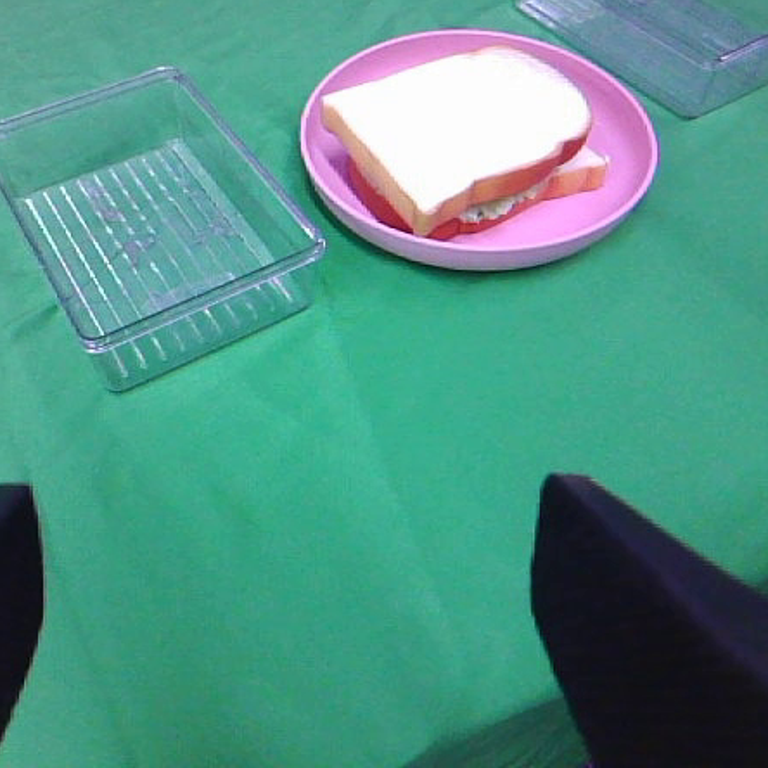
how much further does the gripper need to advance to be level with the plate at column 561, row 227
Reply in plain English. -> Depth-wise, along the approach, the plate at column 561, row 227 lies in front of the fingers by 14.9 in.
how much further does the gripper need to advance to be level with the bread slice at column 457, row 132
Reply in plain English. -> Depth-wise, along the approach, the bread slice at column 457, row 132 lies in front of the fingers by 15.3 in.
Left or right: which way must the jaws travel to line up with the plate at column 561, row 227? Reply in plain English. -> The side of the gripper that the plate at column 561, row 227 is on is the right.
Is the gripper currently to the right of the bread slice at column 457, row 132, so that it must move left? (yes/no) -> no
